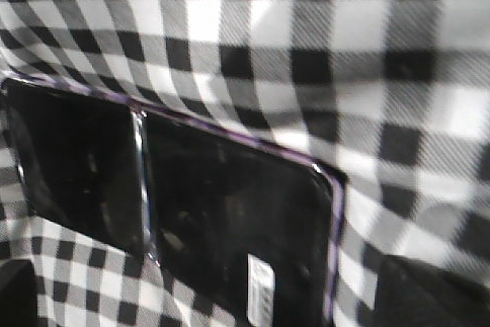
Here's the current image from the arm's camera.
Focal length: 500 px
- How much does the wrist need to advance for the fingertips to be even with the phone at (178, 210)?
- roughly 2.7in
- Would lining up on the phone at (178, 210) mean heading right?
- nope
